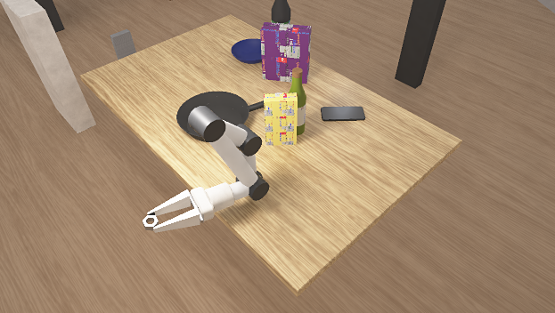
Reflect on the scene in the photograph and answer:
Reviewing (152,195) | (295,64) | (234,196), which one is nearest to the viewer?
(234,196)

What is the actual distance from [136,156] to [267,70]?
1.204 meters

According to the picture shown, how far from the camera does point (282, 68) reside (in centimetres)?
146.5

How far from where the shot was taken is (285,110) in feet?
3.816

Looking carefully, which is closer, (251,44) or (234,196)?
(234,196)

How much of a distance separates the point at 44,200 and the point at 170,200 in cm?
149.5

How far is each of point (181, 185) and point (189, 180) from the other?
104.6 centimetres

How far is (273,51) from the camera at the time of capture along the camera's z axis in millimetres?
1422

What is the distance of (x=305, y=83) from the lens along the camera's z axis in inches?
58.78

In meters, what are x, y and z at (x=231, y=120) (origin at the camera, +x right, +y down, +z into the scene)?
(-0.158, -0.123, 1.346)

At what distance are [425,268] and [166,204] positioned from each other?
1321mm

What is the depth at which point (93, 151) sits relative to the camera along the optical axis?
2.367 meters

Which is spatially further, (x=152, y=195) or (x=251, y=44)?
(x=152, y=195)

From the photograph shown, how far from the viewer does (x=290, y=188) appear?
1138 mm

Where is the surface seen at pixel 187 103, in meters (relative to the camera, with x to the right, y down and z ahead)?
(-0.309, -0.182, 1.360)

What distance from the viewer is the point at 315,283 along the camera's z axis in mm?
1767

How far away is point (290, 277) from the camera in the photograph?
3.108ft
